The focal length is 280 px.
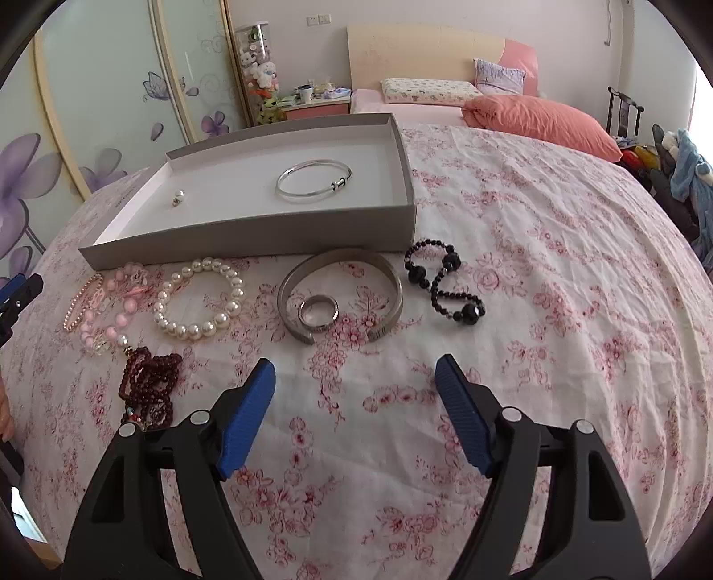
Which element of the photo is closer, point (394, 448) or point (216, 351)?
point (394, 448)

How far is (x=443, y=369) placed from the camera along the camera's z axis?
10.6 cm

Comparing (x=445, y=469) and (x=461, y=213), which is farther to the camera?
(x=461, y=213)

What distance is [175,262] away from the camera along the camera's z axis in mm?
181

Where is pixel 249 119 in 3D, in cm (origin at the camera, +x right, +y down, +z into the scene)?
(-88.0, -140.7, 184.3)

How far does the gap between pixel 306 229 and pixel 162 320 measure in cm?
10.8

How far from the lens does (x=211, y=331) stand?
138mm

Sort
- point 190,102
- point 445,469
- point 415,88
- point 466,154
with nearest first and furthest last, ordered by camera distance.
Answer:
point 445,469 < point 466,154 < point 190,102 < point 415,88

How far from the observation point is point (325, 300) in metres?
0.149

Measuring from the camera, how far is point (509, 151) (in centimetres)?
27.2

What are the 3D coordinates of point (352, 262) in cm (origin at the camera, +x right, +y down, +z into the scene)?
(-0.2, -1.7, 16.7)

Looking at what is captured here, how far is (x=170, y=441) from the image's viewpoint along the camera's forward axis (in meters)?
0.061

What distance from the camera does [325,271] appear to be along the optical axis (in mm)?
164

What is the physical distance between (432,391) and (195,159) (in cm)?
39.0

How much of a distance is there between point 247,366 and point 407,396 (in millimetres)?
79

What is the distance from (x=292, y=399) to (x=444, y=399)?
6.7 cm

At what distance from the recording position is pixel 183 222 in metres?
0.219

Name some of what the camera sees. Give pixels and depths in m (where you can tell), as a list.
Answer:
- floral bedspread (557, 277): 0.146 m
- chunky pink bracelet (113, 321)
- thin pink bead bracelet (80, 304)
- shallow grey tray (249, 234): 0.158 m
- ring (318, 310)
- metal cuff (341, 295): 0.152 m
